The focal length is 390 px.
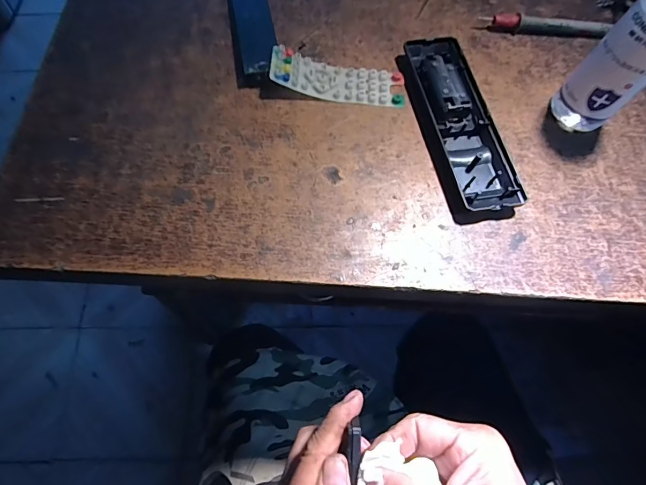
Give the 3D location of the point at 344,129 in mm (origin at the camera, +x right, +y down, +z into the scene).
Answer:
(14, -77, 269)

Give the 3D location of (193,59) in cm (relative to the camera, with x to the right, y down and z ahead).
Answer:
(-9.6, -13.4, 28.0)

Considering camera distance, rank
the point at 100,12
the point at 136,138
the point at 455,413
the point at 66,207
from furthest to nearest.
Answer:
the point at 455,413
the point at 100,12
the point at 136,138
the point at 66,207

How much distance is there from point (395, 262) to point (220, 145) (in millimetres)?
135

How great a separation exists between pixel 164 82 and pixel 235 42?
0.062 meters

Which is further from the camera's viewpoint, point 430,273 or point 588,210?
point 588,210

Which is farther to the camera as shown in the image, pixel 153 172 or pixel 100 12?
pixel 100 12

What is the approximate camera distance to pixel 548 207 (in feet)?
0.849

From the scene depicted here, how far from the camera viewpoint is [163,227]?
0.743 ft

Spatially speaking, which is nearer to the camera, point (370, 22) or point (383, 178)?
point (383, 178)

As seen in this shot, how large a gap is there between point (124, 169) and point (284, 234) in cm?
11.0

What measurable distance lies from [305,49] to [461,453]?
294 mm

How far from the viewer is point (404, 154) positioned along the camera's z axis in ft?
0.869

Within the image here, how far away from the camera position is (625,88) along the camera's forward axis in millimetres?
249

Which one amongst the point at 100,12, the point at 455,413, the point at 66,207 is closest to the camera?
the point at 66,207

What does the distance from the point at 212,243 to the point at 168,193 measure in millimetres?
44

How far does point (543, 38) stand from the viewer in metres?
0.321

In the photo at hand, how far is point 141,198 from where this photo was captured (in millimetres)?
233

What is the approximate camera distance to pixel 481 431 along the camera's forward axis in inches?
9.84

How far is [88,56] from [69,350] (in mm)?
853

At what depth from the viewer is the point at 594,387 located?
89.5cm

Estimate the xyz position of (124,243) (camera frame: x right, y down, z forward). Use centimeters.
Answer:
(-11.6, 0.0, 22.0)

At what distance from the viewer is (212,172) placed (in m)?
0.245
